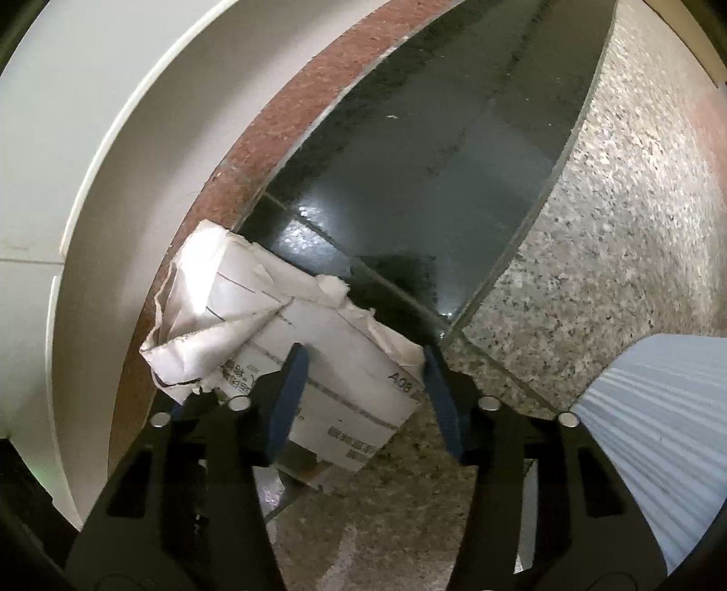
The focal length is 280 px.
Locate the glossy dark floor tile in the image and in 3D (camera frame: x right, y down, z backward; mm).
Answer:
(445, 150), at (40, -64, -124)

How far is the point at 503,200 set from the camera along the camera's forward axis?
12.3 centimetres

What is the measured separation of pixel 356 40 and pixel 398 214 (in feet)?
0.322

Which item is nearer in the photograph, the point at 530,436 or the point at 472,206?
the point at 530,436

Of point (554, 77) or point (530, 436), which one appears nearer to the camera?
point (530, 436)

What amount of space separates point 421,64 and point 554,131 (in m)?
0.086

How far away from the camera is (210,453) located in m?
0.049

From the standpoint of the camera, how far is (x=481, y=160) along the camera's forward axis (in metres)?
0.122

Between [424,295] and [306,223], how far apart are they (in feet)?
0.215

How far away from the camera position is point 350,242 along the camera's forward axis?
0.131m

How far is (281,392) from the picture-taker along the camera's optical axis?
0.270 feet

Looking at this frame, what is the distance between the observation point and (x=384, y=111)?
125mm

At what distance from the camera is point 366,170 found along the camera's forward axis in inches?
4.99

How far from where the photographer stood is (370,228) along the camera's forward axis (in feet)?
0.423

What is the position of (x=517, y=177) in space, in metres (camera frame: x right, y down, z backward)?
(0.078, -0.053, -0.122)

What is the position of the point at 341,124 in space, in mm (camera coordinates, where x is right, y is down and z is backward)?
(-12, -79, -127)

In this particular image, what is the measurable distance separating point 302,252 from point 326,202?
0.089ft

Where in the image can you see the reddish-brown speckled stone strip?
(291,114)
